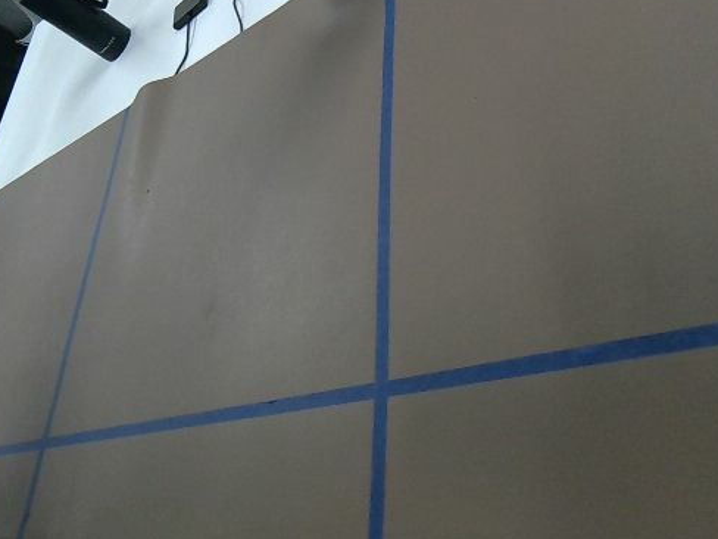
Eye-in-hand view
**How far does point x=689, y=171 sit from point x=72, y=112, in millimeters? No need to be exact.**
1154 mm

**Point x=72, y=112 is how far from the camera, in millimeters? No need to be exact.**
1229 mm

**How far away from the viewer does point x=94, y=497 sit, in millimeters? No need to be exact.**
564 mm

**how far away is point x=64, y=21 from the camera in this shot
In millimeters, please. No need to be exact.**
1121 mm

